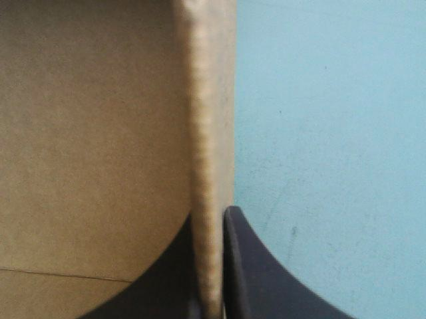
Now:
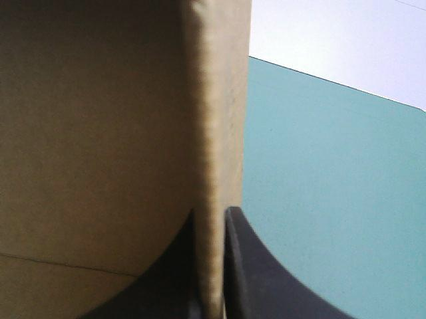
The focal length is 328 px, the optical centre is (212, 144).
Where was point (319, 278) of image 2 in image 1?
[374, 241]
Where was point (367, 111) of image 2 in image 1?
out of view
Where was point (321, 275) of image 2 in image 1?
[376, 237]
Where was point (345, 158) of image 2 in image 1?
[414, 94]
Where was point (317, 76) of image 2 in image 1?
out of view
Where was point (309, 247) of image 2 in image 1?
[361, 205]
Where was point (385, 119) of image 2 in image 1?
out of view
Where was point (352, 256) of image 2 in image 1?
[420, 214]
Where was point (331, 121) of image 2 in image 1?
[395, 49]
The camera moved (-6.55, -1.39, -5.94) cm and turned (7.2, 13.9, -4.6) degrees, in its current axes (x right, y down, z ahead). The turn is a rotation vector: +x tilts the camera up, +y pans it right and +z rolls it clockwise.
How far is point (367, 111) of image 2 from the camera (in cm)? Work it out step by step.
Match in image 1: out of view, so can't triangulate
Depth: about 58.7 cm
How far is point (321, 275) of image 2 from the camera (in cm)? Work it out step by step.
Match in image 1: (376, 237)
Lens distortion: small
Corrected for the turn = (376, 237) rotated by (-7.2, -13.9, 4.6) degrees = (282, 283)
Shift in x = 282 - 321 = -39 px
Pixels from centre = 282 - 212 = 70 px
Depth = (focal length * move right - pixels from centre * move ahead) / shift = (328 * (-6.55) - 70 * (-5.94)) / (-39) = (-2148.4 - (-415.8)) / (-39) = -1732.6 / (-39) = 44.4 cm
